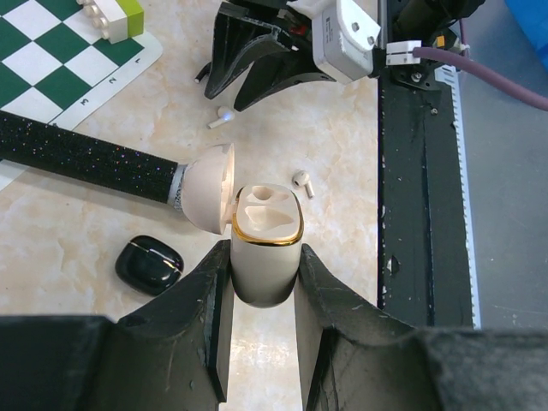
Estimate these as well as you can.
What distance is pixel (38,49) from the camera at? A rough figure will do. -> 35cm
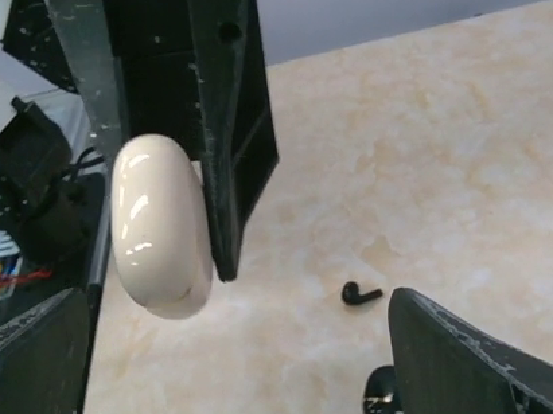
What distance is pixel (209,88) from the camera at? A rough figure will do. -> 20cm
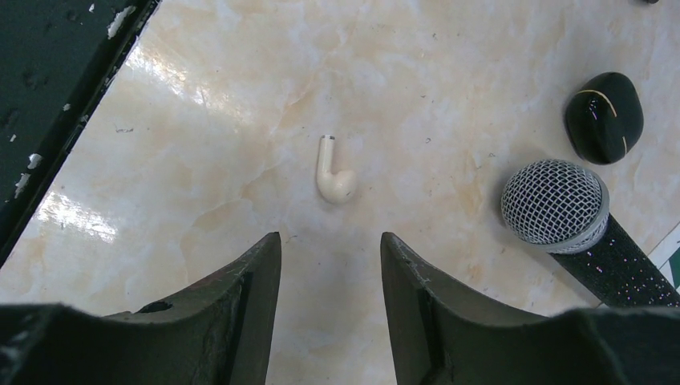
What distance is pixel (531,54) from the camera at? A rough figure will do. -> 20cm
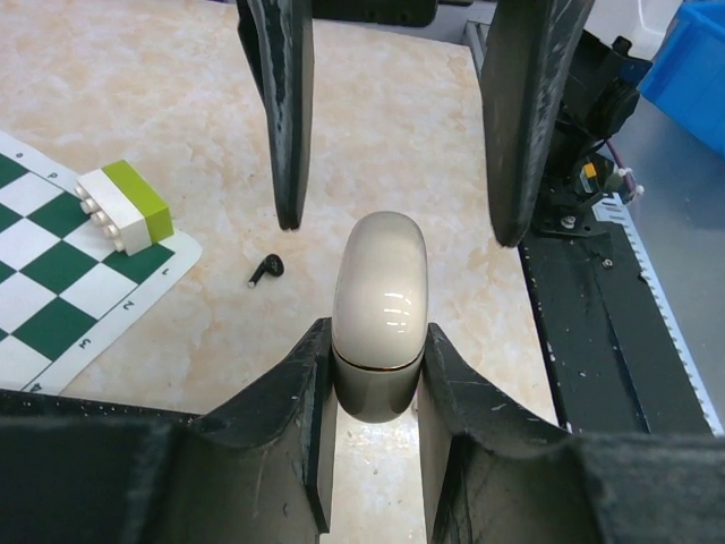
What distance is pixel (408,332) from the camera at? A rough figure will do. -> 11cm
